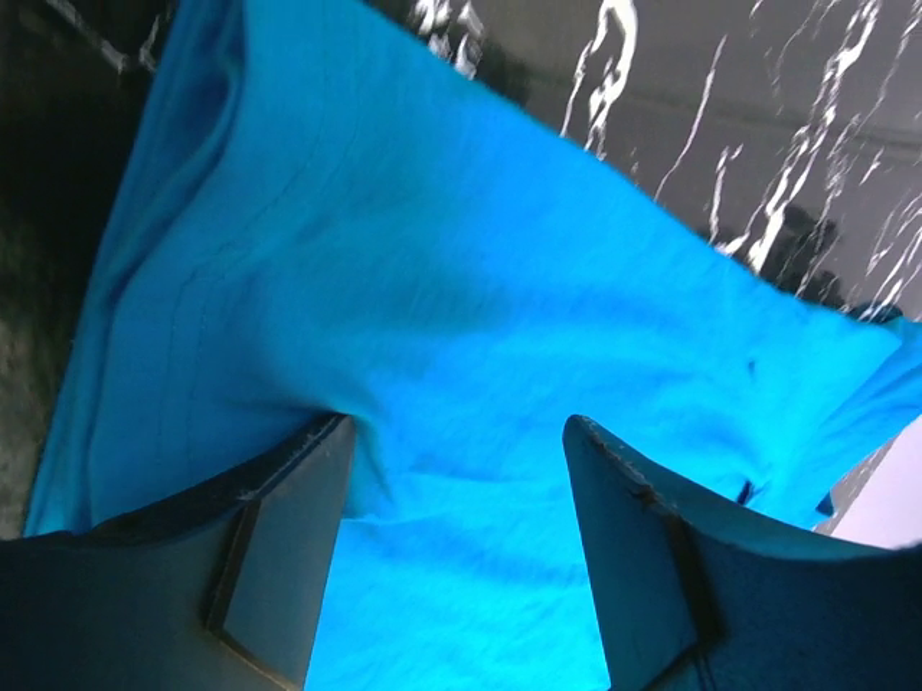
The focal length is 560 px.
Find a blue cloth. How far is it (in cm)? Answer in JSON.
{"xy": [347, 231], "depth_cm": 12.7}
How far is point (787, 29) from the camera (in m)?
0.185
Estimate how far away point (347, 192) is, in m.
0.122
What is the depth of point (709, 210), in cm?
20.8
